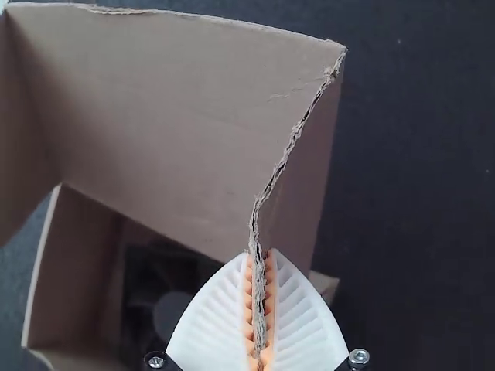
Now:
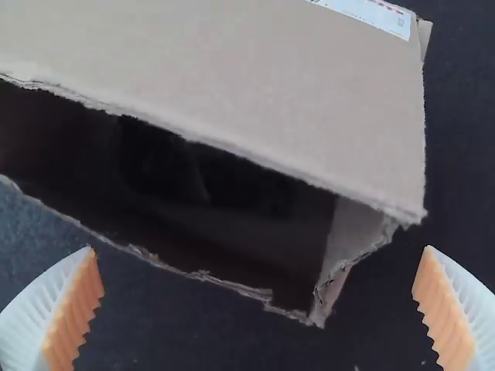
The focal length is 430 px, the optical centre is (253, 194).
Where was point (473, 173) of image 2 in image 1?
[417, 345]
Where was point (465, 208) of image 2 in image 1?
out of view
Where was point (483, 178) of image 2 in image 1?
[427, 347]
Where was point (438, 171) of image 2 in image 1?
[384, 348]
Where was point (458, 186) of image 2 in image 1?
[402, 358]
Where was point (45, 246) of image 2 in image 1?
out of view
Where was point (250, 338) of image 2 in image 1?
out of view
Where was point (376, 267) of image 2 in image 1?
out of view
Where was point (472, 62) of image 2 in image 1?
[424, 244]
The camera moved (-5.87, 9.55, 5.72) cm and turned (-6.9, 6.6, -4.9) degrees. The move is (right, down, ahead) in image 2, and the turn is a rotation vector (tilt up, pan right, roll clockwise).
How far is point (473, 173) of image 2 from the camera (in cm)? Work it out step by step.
Match in image 1: (417, 345)
Lens distortion: too large to triangulate
Estimated depth ≈ 22.9 cm
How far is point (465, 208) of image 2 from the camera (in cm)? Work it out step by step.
Match in image 1: out of view, so can't triangulate
Estimated depth ≈ 23.0 cm
